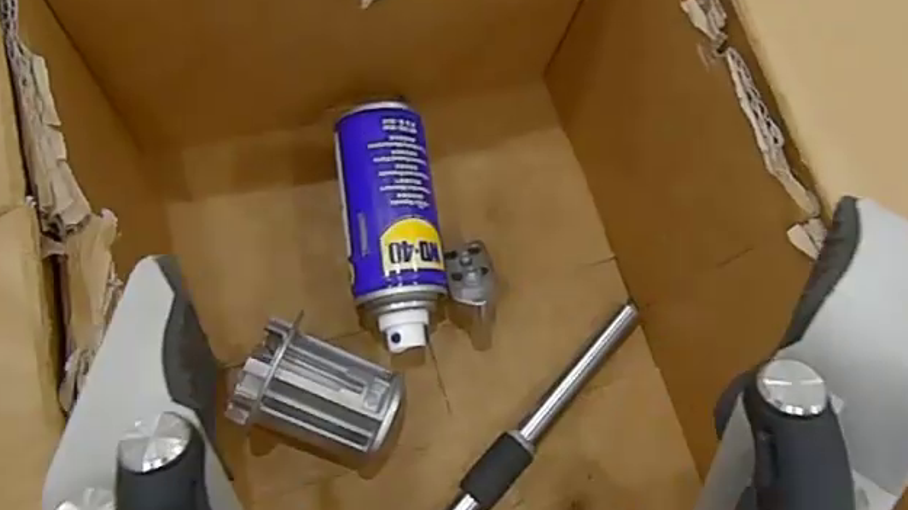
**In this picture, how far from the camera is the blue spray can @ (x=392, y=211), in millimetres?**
Approximately 323 millimetres

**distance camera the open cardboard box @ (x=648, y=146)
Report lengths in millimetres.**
Approximately 327 millimetres

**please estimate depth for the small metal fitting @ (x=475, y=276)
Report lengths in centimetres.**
Approximately 34.3 centimetres

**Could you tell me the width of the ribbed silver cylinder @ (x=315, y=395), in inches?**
Approximately 1.6 inches

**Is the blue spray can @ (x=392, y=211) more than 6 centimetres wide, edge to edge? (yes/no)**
No

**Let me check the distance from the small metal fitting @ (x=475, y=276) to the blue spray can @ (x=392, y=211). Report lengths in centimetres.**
Approximately 5.2 centimetres

